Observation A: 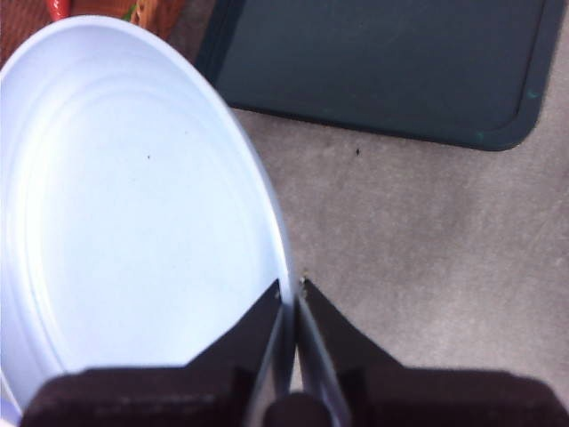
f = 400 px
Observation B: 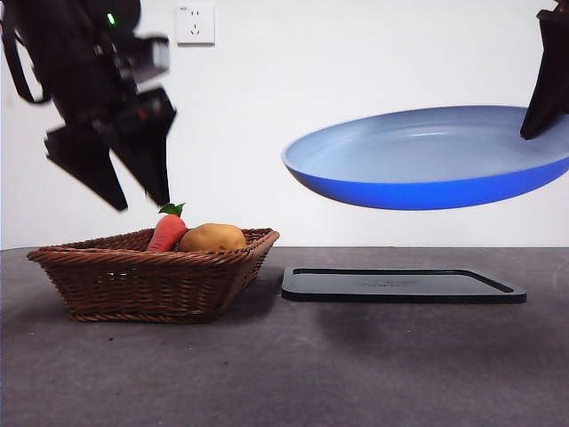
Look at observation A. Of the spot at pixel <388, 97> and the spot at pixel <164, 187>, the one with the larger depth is the spot at pixel <388, 97>.
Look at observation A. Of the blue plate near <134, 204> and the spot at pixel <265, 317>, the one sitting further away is the blue plate near <134, 204>.
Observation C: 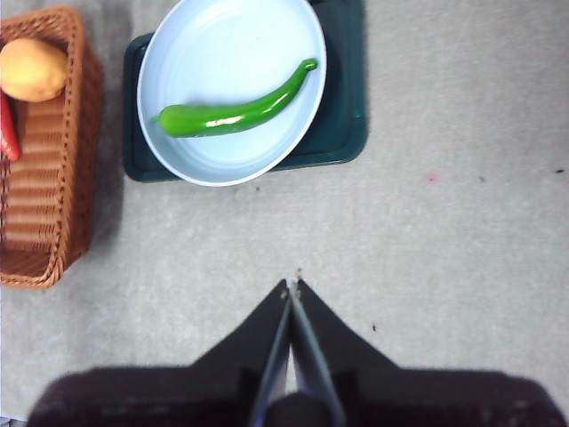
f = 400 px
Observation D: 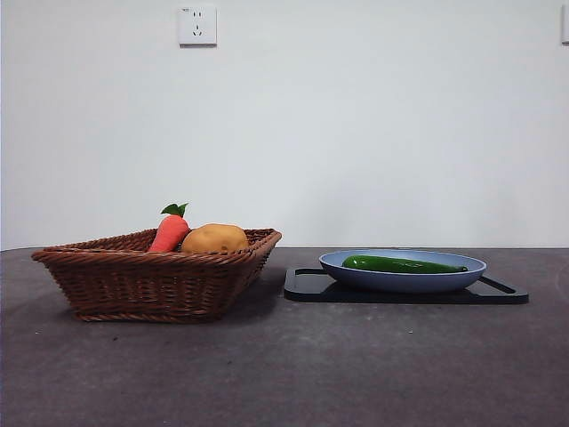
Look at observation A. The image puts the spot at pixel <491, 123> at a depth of 27 cm.
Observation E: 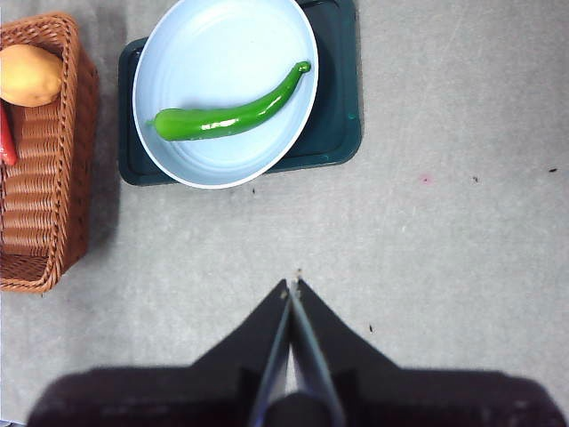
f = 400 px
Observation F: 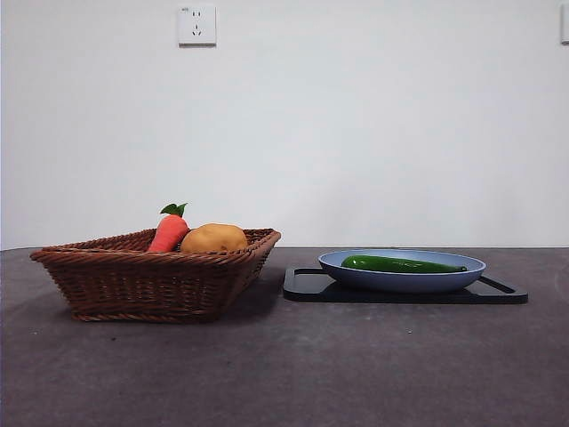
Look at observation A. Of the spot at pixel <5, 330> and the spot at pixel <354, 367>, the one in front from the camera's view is the spot at pixel <354, 367>.
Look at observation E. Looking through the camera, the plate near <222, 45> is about 40 cm away.
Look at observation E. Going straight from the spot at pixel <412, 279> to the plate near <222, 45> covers 29 cm.
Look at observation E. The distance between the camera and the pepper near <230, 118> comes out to 37 cm.
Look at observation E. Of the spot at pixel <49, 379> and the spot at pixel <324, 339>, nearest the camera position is the spot at pixel <324, 339>.
